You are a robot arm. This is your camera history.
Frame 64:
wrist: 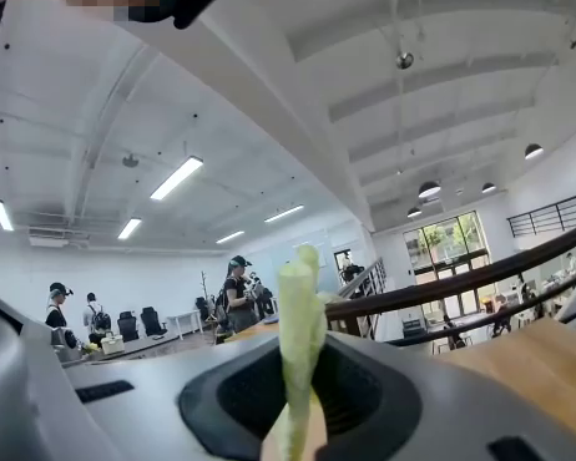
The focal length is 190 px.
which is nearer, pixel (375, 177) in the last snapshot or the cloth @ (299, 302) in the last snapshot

the cloth @ (299, 302) in the last snapshot

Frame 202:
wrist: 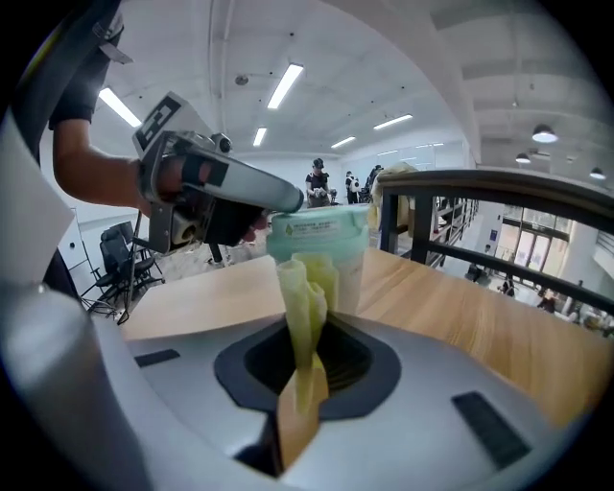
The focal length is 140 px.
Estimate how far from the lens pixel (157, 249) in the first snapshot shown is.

4.80m

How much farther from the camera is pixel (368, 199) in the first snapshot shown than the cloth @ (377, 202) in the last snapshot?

5.20m

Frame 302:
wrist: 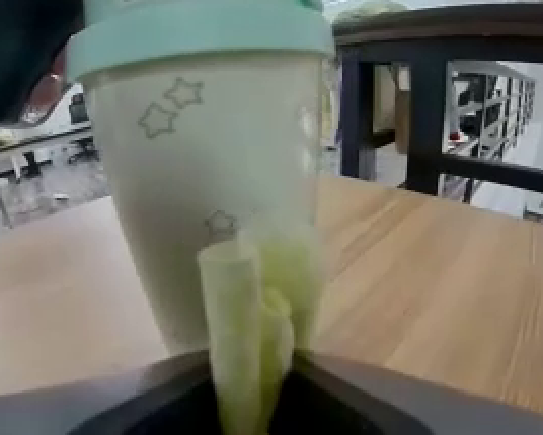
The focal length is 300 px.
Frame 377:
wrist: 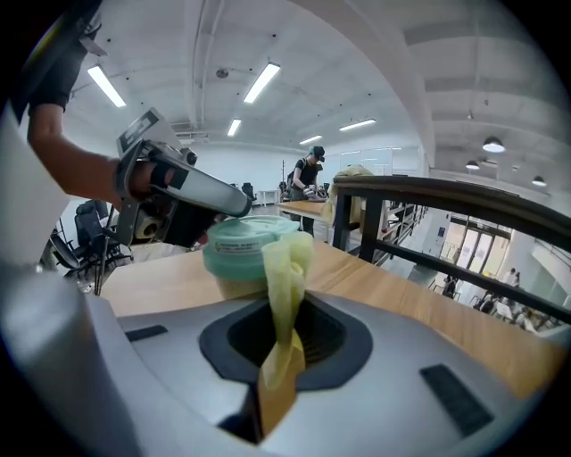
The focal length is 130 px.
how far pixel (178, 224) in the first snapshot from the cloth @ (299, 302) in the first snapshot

6.29m

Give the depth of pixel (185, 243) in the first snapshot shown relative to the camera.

5.57m

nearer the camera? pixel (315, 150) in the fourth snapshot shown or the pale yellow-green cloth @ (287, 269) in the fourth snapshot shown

the pale yellow-green cloth @ (287, 269) in the fourth snapshot shown

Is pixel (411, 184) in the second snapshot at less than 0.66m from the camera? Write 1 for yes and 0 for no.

1

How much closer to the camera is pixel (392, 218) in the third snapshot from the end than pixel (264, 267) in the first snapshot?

5.23m

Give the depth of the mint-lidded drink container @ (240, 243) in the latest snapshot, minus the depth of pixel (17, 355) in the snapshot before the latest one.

-0.09m

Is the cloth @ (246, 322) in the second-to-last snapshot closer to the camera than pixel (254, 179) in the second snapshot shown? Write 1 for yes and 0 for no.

1

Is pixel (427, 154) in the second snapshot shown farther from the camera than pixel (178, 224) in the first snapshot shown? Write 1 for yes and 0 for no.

0

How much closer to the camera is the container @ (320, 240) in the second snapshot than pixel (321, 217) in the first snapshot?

5.37m

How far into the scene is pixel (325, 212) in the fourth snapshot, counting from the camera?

0.67m

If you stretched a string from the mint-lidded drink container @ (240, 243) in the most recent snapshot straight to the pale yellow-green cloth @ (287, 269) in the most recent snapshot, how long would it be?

0.04m

